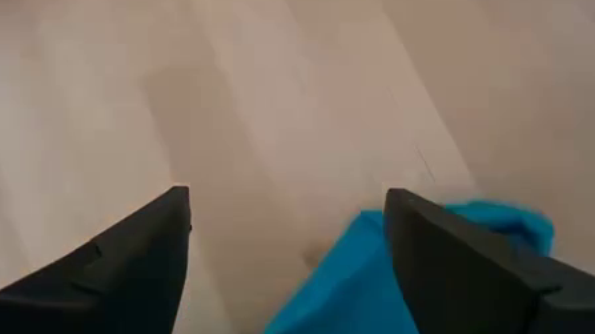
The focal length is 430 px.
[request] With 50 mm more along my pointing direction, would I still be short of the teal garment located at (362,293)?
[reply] Yes.
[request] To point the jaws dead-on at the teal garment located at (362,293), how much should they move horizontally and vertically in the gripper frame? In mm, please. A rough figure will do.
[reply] Right 42 mm, then down 91 mm.
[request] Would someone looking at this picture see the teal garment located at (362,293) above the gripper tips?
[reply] No.
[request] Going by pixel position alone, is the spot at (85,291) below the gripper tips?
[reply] Yes.
